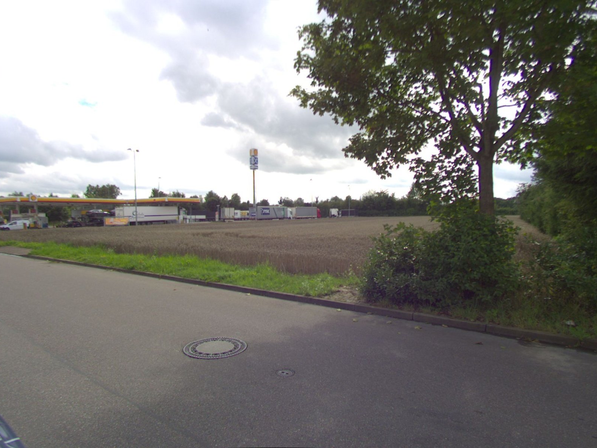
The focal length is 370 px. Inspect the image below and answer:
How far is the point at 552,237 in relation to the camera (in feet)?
18.1

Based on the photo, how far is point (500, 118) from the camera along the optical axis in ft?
20.2

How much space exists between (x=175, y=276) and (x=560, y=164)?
430 inches

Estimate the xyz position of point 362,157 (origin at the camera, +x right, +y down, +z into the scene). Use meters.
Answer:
(1.26, -1.28, 7.49)

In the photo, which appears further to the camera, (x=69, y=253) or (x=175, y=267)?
(x=69, y=253)

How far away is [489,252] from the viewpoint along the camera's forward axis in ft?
19.0

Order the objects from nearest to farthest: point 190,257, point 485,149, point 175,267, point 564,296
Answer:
point 564,296 < point 485,149 < point 175,267 < point 190,257

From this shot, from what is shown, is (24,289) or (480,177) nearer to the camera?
(480,177)

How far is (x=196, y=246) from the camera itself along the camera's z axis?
12.8 m

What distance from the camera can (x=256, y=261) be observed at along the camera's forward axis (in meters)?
11.0

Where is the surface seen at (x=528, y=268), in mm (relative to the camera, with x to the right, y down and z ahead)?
(3450, 655, 5808)

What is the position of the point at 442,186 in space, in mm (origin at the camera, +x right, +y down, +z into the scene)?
(2376, -598, 6322)

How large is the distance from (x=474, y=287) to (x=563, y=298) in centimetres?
128

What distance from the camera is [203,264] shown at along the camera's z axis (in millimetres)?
10689

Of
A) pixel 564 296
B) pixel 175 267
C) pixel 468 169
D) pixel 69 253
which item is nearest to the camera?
pixel 564 296

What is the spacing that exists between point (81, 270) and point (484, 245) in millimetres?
11439

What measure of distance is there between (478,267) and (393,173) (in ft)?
8.24

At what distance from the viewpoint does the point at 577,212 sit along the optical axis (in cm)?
1318

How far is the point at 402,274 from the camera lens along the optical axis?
22.4ft

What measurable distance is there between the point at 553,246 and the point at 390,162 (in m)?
3.07

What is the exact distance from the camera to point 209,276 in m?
9.17

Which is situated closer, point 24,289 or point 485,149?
point 485,149

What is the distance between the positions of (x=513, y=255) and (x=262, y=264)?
240 inches
